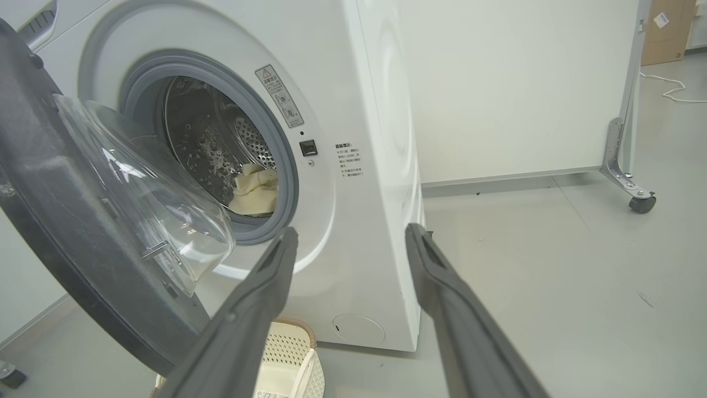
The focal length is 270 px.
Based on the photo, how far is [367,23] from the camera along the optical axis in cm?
33.5

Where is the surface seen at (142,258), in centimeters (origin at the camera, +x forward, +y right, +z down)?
(20.6, -16.2, 4.8)

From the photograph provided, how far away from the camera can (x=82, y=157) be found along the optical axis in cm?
19.0

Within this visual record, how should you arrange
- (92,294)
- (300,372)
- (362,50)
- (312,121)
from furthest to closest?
(300,372) → (312,121) → (362,50) → (92,294)

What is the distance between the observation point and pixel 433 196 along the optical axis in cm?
110.6

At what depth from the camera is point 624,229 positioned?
740mm

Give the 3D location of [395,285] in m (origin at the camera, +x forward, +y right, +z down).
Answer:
(0.456, 0.071, 0.148)

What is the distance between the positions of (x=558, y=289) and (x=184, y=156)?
2.933ft

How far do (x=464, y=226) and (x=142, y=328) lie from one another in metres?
0.89

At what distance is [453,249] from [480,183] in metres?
0.37

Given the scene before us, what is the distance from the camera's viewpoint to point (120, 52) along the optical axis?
382mm

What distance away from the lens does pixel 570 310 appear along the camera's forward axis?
584 mm

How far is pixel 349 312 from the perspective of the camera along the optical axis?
1.731 feet

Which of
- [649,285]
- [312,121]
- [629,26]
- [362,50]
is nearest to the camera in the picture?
[362,50]

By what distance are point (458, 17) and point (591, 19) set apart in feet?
1.13

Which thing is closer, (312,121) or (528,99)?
(312,121)

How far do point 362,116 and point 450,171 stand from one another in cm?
73.2

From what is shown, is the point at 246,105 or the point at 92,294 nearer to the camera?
the point at 92,294

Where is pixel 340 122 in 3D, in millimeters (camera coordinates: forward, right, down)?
(335, -15, -90)

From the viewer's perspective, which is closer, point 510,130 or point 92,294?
point 92,294

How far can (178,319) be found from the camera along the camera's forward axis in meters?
0.22

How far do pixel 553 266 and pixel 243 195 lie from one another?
2.546ft

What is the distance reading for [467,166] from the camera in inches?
37.52
